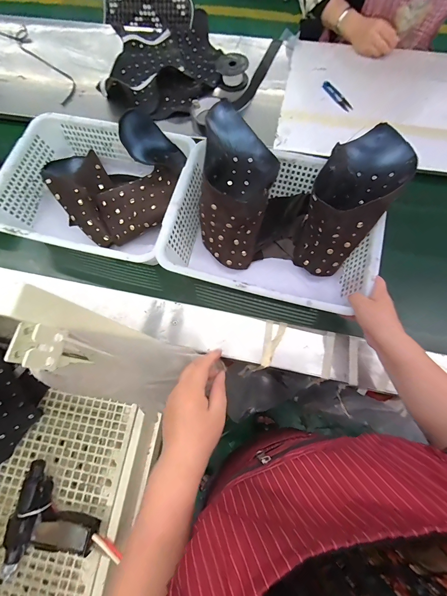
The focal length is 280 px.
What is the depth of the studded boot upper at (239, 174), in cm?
53.1
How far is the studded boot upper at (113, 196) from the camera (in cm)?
58.6
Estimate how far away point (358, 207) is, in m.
0.457
